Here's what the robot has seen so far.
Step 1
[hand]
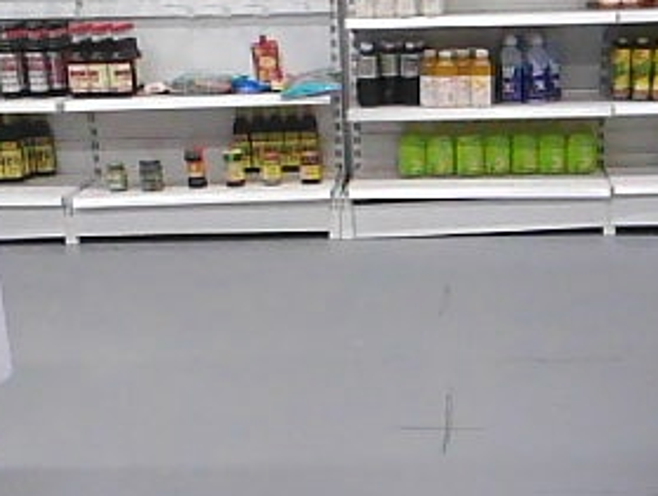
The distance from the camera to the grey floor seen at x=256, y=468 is eight feet.
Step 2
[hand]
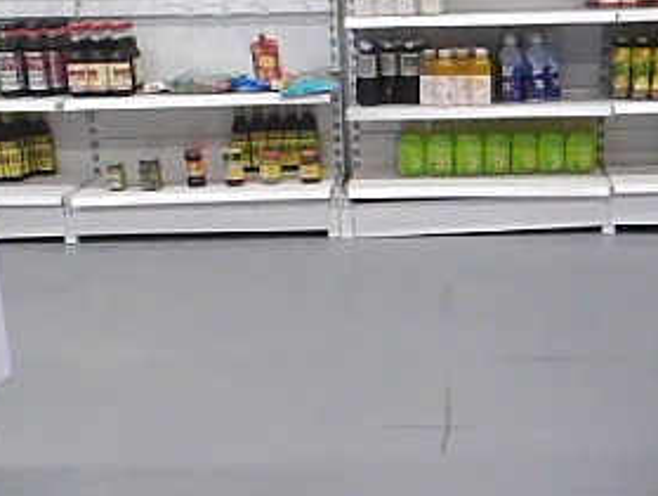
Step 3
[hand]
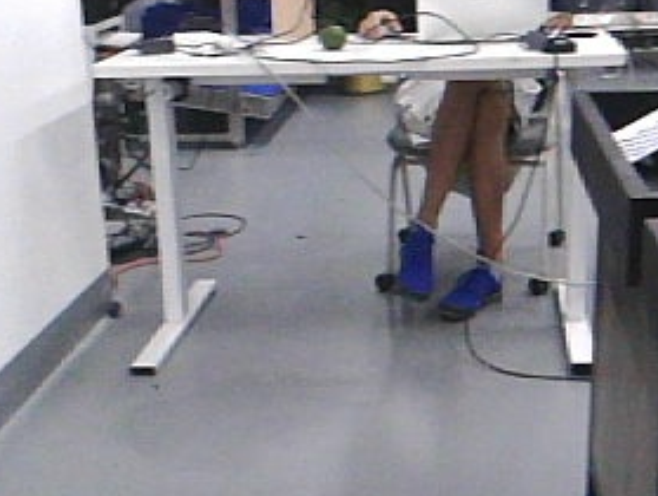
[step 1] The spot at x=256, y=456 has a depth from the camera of eight feet.
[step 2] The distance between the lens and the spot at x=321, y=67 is fourteen feet.
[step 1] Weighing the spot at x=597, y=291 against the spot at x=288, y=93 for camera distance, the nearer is the spot at x=597, y=291.
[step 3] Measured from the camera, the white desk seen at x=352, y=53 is nine feet away.
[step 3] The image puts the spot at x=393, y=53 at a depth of nine feet.
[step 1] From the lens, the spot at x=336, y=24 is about fourteen feet away.
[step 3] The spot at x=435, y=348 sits ten feet from the camera.
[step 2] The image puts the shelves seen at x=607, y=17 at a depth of twelve feet.
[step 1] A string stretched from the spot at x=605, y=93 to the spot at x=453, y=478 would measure seven feet.
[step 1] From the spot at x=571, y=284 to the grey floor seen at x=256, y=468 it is five feet.
